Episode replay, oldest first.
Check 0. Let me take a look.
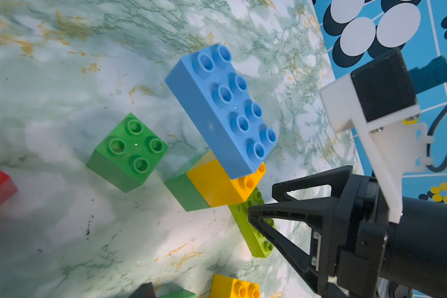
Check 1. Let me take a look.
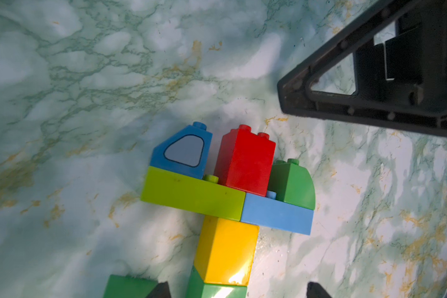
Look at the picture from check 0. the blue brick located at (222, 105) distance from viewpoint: 10.3cm
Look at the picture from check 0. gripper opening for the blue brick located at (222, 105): 3.6cm
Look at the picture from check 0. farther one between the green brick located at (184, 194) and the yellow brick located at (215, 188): the green brick
